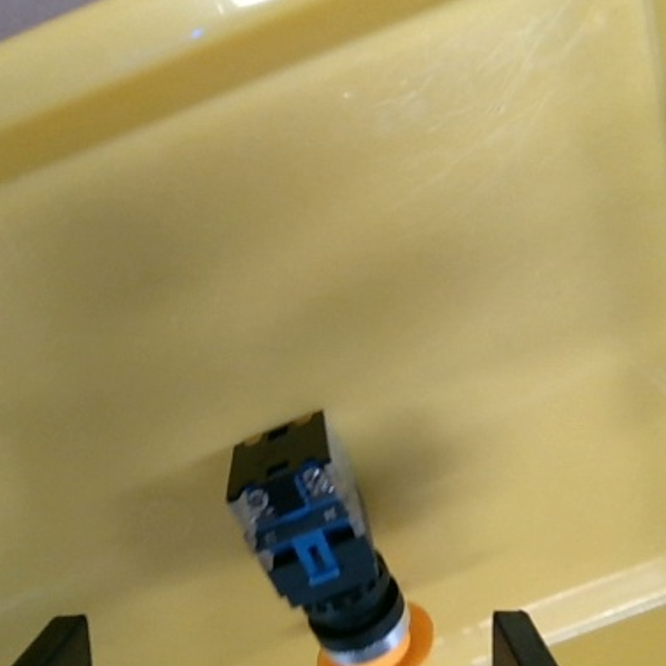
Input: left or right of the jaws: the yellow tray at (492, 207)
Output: Right
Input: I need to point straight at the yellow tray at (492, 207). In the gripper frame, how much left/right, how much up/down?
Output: Right: 5.3 centimeters, then up: 10.2 centimeters
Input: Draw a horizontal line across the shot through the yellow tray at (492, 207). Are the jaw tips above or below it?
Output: Below
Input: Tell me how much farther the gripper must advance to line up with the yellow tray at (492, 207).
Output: 3.0 centimeters
